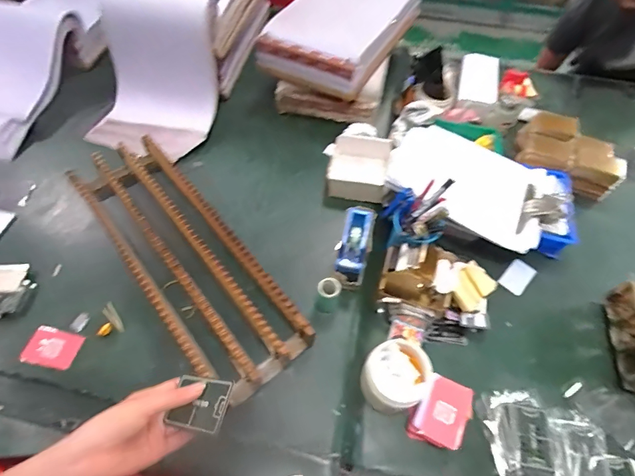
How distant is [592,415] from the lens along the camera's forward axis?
60.6cm

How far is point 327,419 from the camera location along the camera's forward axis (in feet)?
1.875

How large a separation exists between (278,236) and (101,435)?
471 mm

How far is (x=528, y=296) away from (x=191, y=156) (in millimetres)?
763

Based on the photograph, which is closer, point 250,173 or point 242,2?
point 250,173

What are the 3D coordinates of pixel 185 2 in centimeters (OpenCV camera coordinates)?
(-28.3, -50.3, 80.3)

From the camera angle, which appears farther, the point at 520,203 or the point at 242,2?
the point at 242,2

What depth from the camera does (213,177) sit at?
82.1 cm

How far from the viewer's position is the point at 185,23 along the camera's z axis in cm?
89.6

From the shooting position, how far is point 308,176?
83.0cm

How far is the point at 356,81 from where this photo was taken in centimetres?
82.8

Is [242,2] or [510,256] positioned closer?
[510,256]

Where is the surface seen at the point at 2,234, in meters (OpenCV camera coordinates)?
(-0.615, -0.008, 0.734)

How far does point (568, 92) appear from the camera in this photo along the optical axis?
111.3 cm

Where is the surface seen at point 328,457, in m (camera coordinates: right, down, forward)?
(0.016, 0.324, 0.553)

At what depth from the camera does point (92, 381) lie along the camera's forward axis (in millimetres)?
618

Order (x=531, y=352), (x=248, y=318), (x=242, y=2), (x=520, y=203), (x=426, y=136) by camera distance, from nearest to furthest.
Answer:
(x=248, y=318) < (x=531, y=352) < (x=520, y=203) < (x=426, y=136) < (x=242, y=2)

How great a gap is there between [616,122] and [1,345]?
5.054 feet

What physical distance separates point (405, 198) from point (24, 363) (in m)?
0.710

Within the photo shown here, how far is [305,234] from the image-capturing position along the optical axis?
76.2 cm

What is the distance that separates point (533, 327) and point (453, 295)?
17.5 centimetres

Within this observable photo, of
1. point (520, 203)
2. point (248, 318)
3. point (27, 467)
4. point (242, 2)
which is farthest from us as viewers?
point (242, 2)

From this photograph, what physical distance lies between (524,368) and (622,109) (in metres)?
0.860
